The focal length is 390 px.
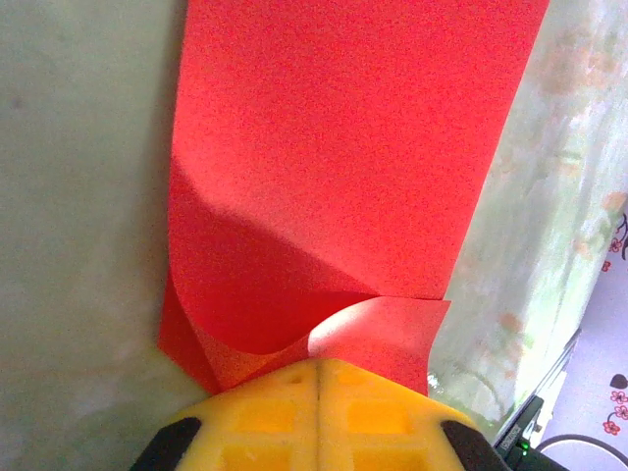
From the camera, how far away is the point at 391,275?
10.2 centimetres

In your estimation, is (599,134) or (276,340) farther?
(599,134)

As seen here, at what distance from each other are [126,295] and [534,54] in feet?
0.476

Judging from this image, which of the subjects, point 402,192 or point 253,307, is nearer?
point 253,307

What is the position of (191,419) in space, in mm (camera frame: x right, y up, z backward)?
(-21, -31, -64)

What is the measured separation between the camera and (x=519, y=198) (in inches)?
6.58

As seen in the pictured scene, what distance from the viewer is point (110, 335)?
55mm

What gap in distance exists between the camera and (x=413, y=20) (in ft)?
0.256

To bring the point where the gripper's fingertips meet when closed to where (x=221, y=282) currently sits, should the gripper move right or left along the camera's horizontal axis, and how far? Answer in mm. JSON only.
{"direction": "left", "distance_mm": 17}

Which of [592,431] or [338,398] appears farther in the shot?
[592,431]

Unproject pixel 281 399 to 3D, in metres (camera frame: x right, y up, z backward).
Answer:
(-0.006, -0.031, -0.071)

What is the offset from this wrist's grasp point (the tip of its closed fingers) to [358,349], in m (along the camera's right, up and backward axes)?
(0.011, 0.000, -0.006)

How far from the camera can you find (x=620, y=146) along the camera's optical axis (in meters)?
0.312

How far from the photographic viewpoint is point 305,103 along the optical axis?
6.6 cm

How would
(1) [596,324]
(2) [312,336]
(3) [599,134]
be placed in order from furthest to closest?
(1) [596,324], (3) [599,134], (2) [312,336]

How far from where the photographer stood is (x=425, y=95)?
0.289ft

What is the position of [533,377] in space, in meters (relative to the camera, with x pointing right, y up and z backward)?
(0.212, -0.137, -0.370)

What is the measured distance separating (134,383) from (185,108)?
0.140 ft

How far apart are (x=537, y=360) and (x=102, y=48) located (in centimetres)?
41.3

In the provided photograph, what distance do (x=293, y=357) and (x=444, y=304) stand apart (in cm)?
7.0

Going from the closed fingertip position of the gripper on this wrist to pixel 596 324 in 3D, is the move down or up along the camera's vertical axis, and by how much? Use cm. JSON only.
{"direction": "down", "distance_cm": 10.2}

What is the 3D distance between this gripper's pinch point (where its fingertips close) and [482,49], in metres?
0.089

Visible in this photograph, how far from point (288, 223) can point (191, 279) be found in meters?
0.020

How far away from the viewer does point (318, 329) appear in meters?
0.086

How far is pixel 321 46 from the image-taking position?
64 millimetres

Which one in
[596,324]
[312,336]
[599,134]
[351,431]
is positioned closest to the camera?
[351,431]

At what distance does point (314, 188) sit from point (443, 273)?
0.069 metres
